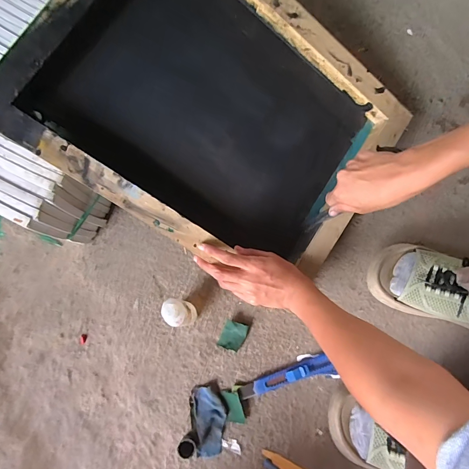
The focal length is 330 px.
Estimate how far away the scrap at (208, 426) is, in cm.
48.1
